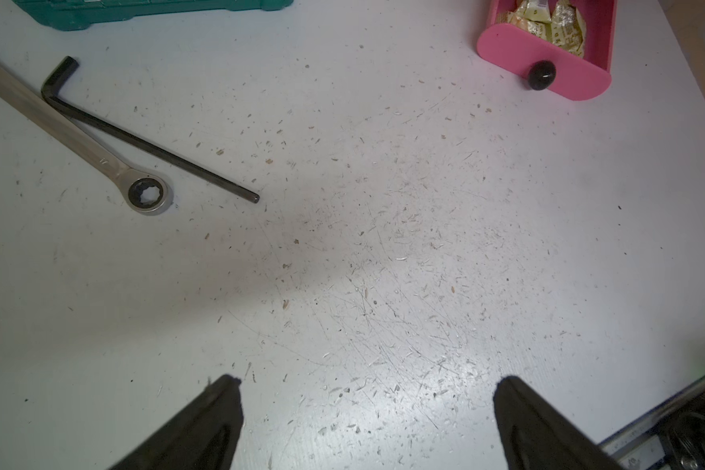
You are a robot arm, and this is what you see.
Operator: how far till the fingertips are even with the wrench seen at column 131, row 180
In centimeters, please.
Robot: 16.1 centimetres
Operator: depth from camera for the black knob seen at column 543, row 72
In centimeters, please.
Robot: 33.0 centimetres
Operator: lateral delta fingertips to the black knob seen at column 543, row 72
In centimeters, please.
Robot: 21.4 centimetres right
Operator: in my own camera frame should I move up or down so I'm pointing straight at the black knob seen at column 543, row 72
Robot: up
Operator: teleop check: sideways distance from claw to the wrench seen at column 131, row 180 in centimeters?
Robot: 20.4 centimetres left
Operator: Tool frame: the wrench seen at column 131, row 180's up/down offset from the tool axis in centimeters?
Robot: 2.6 centimetres up
